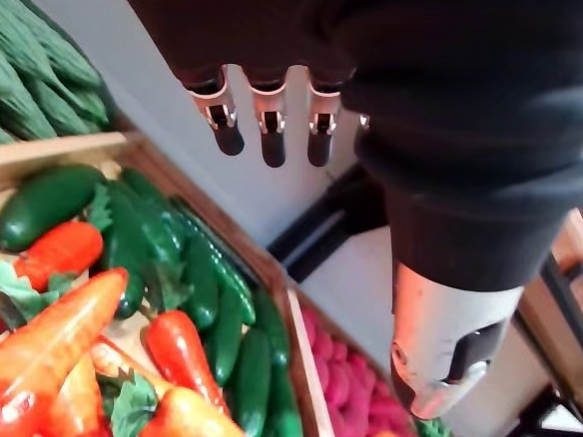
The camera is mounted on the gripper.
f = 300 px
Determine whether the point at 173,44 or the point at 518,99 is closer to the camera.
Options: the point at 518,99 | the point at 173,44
the point at 518,99
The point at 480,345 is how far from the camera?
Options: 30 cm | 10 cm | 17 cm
10 cm
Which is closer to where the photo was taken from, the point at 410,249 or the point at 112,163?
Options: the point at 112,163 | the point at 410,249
the point at 410,249
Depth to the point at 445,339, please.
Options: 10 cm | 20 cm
10 cm
